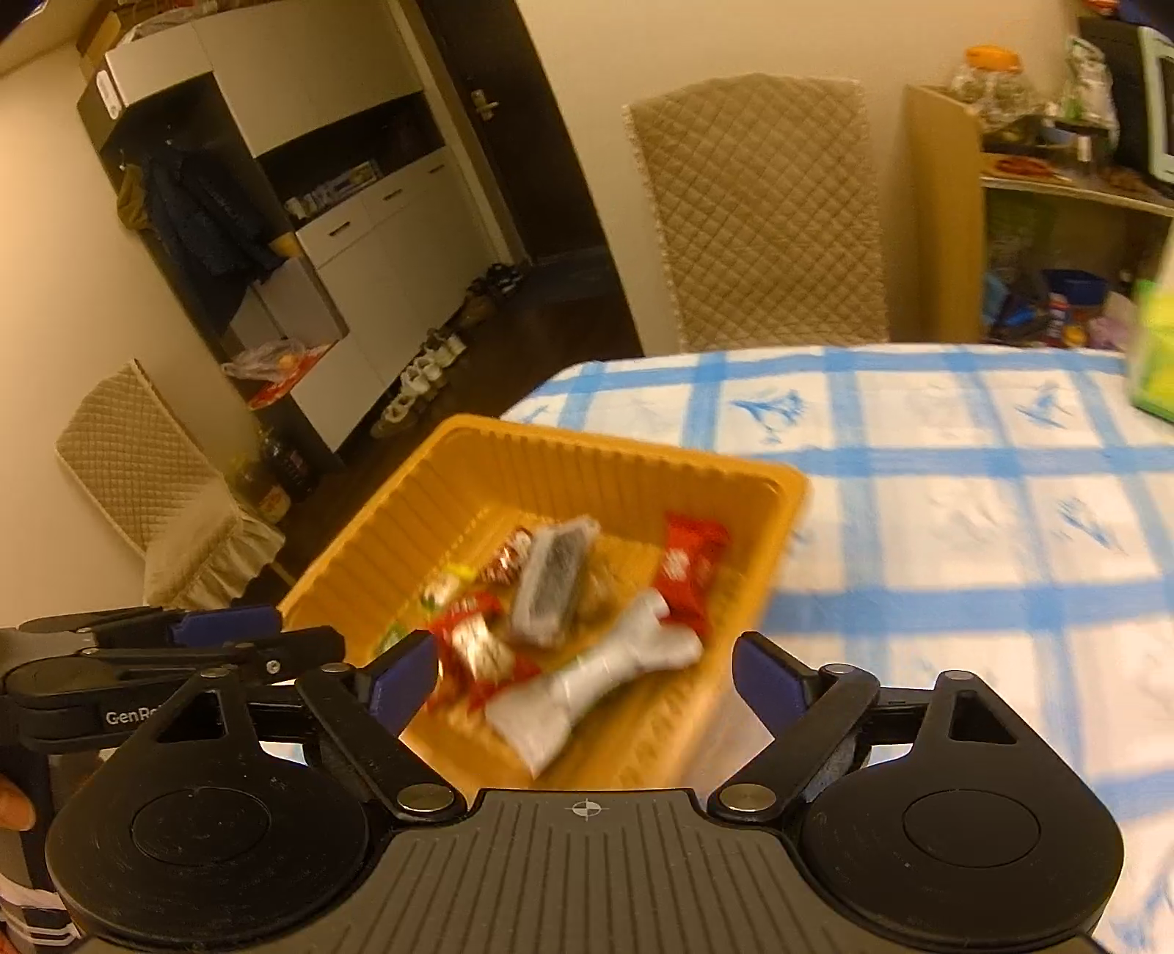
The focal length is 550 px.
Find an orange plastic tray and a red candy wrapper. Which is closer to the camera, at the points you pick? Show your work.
Orange plastic tray: pixel (478, 478), depth ~ 41.0 cm
Red candy wrapper: pixel (695, 544), depth ~ 28.7 cm
Comparison: 28.7 < 41.0
Answer: red candy wrapper
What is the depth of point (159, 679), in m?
0.126
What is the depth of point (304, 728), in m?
0.079
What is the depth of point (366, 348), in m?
2.093
